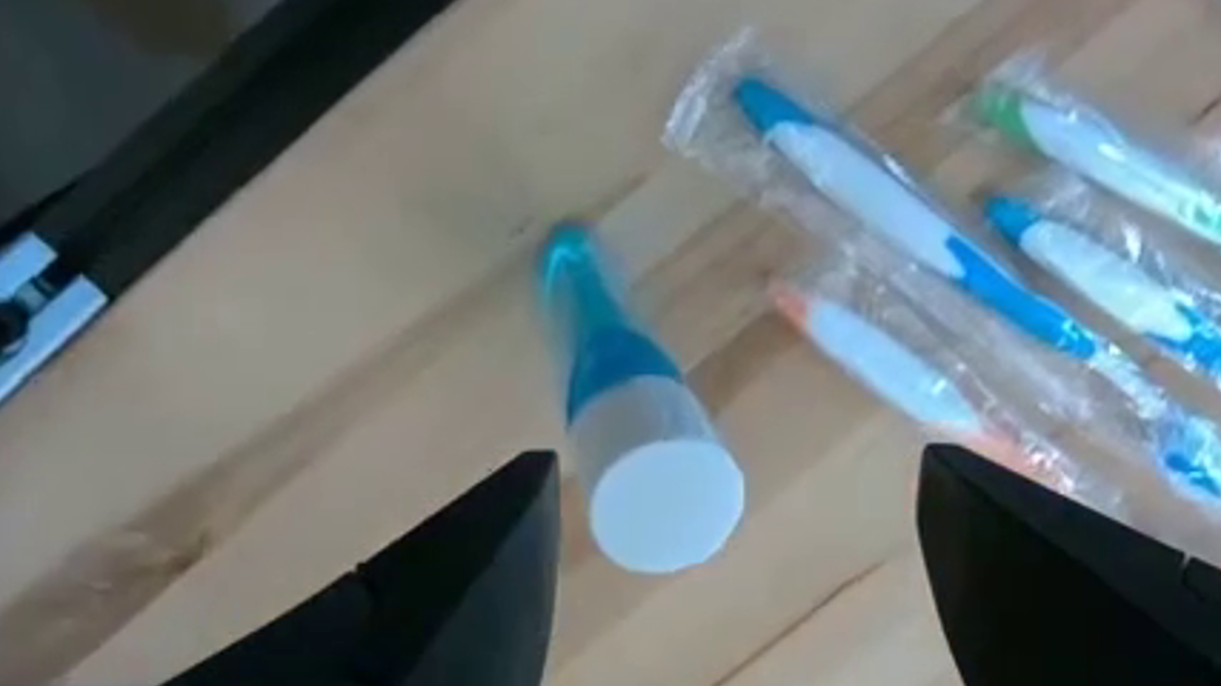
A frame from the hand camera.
What's the depth of the white cap at <630, 450> in this frame? Roughly 12.2 centimetres
How far should the jaws open to grab the white cap at <630, 450>? Roughly 1.9 centimetres
How long does the white cap at <630, 450> measure from end to end? Roughly 2.7 centimetres
